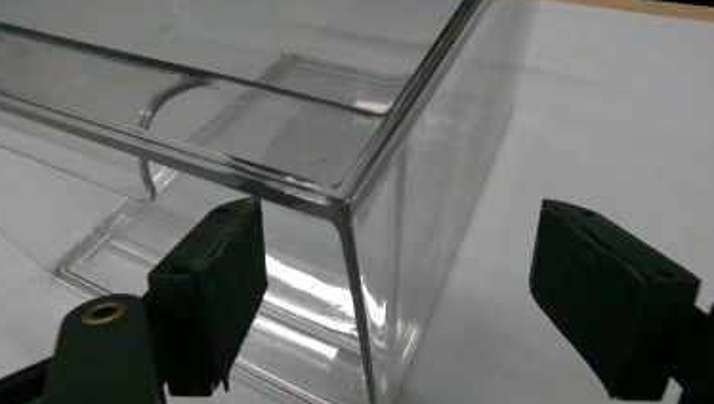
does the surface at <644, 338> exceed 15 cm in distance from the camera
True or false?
false
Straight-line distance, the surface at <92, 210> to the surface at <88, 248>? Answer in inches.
0.7 in
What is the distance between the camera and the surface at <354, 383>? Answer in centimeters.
13.9 cm
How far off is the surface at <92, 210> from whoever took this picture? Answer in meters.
0.179 m
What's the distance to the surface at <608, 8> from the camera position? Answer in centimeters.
31.0 cm
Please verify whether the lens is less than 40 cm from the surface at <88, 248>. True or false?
true
